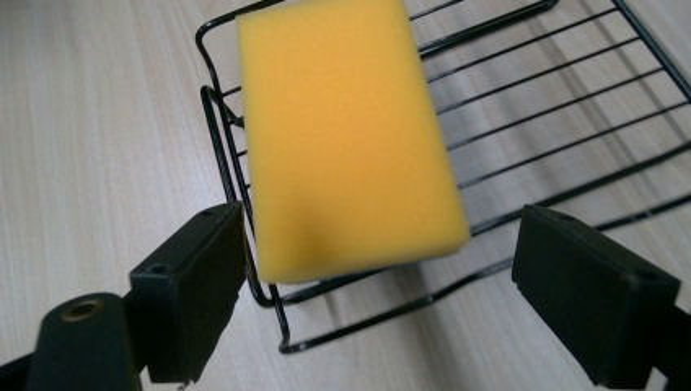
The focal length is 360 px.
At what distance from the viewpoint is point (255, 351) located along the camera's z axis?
0.566ft

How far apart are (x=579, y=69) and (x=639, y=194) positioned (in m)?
0.07

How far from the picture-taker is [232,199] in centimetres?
19.4

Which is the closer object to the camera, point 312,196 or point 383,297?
point 312,196

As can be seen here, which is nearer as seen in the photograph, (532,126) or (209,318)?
(209,318)

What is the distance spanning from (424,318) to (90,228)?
0.19 m

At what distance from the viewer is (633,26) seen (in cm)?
19.2

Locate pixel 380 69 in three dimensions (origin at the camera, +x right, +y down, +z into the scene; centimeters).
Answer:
(1.3, -4.7, 13.3)

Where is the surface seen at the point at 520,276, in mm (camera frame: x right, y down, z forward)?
(46, 21, 93)

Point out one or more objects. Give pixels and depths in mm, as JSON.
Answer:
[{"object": "sponge", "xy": [346, 139], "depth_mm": 126}, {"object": "rack", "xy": [553, 105], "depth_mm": 186}]

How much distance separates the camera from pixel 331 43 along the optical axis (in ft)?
0.46

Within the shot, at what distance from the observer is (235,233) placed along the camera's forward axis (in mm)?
86

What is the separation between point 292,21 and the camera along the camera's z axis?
14.4 cm

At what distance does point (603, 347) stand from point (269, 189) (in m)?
0.10

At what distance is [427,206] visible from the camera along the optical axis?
11.5 centimetres

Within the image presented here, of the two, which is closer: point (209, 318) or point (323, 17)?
point (209, 318)

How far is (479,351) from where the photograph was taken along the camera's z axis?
158 millimetres

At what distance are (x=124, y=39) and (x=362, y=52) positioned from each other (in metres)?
0.20
